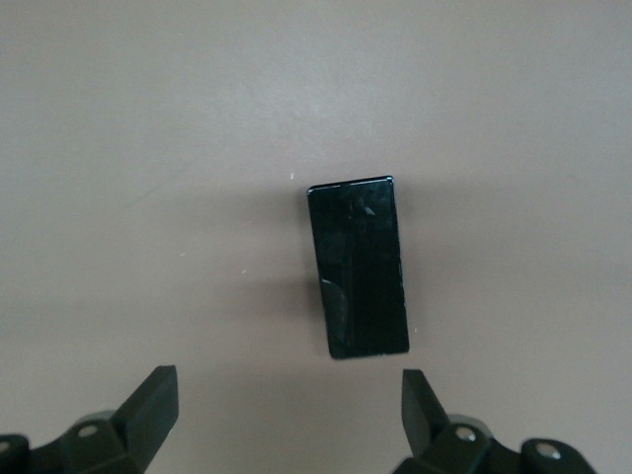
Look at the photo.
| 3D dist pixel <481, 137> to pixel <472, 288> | 13.1 centimeters |
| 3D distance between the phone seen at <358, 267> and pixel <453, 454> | 23.6 centimeters |
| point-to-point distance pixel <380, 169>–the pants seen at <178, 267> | no pants in view |
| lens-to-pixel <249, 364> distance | 35.7 centimeters |
